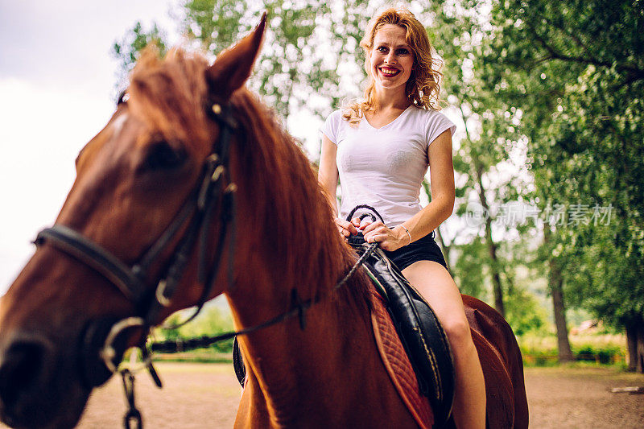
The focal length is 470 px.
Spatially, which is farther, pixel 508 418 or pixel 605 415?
pixel 605 415

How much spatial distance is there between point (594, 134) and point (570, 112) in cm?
56

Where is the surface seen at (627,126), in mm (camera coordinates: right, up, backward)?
(5012, 1440, -7770)

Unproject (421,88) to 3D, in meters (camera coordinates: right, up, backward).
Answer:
(0.61, 0.78, -2.92)

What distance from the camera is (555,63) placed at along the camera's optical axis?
1035cm

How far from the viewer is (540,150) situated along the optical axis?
8.85 m

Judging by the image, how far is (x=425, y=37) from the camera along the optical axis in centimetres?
289

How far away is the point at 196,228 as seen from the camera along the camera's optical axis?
135 centimetres

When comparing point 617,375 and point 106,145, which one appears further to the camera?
point 617,375

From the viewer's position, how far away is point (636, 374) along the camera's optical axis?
21516 mm

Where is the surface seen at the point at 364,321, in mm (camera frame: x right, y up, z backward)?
(180, -455, -2012)

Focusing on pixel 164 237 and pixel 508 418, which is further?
pixel 508 418

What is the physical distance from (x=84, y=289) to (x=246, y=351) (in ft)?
2.32

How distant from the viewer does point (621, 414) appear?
11.8 metres

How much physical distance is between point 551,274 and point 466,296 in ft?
75.2

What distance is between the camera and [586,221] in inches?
329

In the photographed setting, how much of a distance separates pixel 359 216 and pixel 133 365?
1.51 m

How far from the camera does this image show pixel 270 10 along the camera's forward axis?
19938 millimetres

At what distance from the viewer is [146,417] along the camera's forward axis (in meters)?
11.1

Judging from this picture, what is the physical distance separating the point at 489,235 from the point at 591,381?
8.47 meters

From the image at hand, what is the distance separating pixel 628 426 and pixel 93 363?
12394 millimetres

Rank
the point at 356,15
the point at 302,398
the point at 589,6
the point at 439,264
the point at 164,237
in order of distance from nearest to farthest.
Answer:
1. the point at 164,237
2. the point at 302,398
3. the point at 439,264
4. the point at 589,6
5. the point at 356,15

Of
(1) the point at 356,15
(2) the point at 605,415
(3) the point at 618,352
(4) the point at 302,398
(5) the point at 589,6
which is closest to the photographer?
(4) the point at 302,398
